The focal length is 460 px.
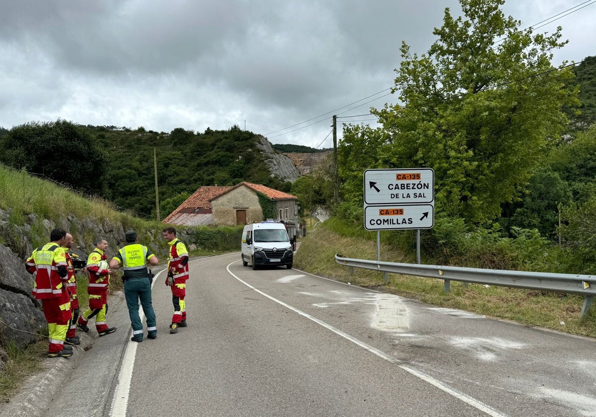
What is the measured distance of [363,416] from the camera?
12.9 feet

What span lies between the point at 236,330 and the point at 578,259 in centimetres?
890

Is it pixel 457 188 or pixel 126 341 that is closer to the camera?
pixel 126 341

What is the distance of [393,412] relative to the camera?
3988 millimetres

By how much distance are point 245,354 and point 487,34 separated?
25852mm

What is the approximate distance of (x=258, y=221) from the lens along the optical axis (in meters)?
56.6

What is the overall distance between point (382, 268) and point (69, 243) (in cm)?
896

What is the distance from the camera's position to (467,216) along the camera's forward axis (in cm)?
2289

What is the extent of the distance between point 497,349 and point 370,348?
1644 millimetres

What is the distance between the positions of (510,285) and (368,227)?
533cm

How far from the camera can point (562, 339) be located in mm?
6539

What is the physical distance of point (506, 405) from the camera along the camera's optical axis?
4066mm

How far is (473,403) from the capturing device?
4137mm

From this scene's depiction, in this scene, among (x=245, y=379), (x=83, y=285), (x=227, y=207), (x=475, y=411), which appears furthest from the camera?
(x=227, y=207)

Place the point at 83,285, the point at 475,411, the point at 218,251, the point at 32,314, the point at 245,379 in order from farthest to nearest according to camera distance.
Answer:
1. the point at 218,251
2. the point at 83,285
3. the point at 32,314
4. the point at 245,379
5. the point at 475,411

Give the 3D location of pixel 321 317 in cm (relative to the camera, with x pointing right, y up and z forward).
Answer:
(44, -203, 861)

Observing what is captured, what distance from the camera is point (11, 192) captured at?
12.0 metres

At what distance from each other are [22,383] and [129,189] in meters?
64.1

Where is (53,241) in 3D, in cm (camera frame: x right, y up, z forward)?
(-345, -47, 652)

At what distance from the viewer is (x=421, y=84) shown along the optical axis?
26594 mm

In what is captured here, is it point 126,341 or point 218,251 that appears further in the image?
point 218,251

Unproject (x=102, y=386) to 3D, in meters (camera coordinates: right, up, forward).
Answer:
(-2.19, -2.00, 5.17)

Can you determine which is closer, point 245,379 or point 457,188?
point 245,379
